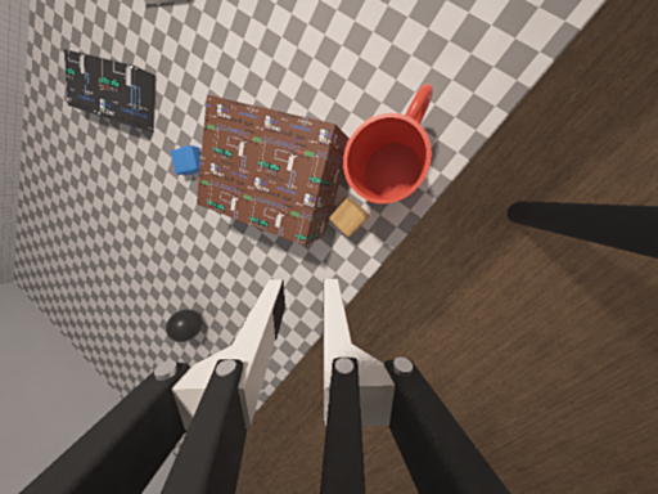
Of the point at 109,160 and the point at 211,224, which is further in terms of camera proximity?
the point at 109,160

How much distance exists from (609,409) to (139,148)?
1801mm

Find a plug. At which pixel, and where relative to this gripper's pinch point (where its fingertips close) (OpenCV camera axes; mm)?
(186, 160), offset (-200, -152, 229)

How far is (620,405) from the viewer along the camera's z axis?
0.925 meters

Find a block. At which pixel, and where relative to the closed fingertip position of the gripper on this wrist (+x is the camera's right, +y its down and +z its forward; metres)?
(350, 216), offset (0.037, -0.058, 0.156)

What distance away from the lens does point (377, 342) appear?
1.220 metres

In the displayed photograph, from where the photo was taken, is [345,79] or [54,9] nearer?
[345,79]

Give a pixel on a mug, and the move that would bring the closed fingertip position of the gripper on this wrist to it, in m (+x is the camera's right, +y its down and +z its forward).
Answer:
(391, 156), offset (0.085, -0.128, 0.154)

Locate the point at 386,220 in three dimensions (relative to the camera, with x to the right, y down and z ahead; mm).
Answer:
(72, -33, 284)

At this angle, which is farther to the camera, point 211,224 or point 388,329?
point 388,329

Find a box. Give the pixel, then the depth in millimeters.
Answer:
(270, 169), 247 millimeters

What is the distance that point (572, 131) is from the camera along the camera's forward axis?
0.803 m

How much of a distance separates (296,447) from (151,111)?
2033mm

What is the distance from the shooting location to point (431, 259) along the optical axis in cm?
104.4

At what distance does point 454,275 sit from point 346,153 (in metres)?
1.022

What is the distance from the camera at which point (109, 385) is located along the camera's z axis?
603mm

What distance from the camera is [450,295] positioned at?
3.442 ft

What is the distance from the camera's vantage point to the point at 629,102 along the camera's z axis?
0.745 metres

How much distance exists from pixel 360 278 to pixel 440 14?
29.6 centimetres

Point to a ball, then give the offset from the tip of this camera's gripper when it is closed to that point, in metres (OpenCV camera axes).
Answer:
[184,326], offset (-0.234, 0.112, 0.275)

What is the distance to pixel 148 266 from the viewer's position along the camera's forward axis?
45.2 cm

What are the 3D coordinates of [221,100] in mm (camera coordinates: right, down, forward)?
(-118, -161, 249)
